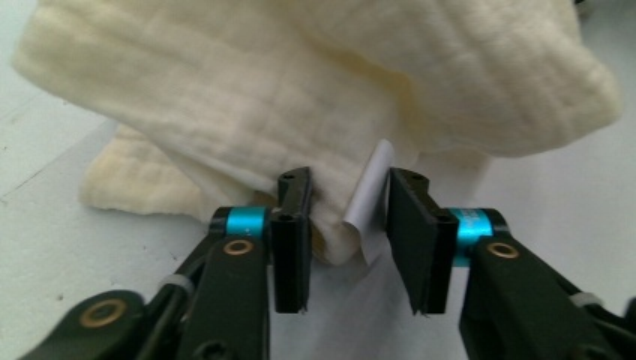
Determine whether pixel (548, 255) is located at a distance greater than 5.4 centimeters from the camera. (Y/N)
Y
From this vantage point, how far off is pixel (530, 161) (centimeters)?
Approximately 13.9 centimeters
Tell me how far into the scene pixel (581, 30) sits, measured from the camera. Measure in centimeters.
Approximately 18.6 centimeters
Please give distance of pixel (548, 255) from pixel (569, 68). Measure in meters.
Approximately 0.072 meters
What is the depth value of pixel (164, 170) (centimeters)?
Approximately 12.9 centimeters
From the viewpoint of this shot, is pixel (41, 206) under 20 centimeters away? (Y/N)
Y
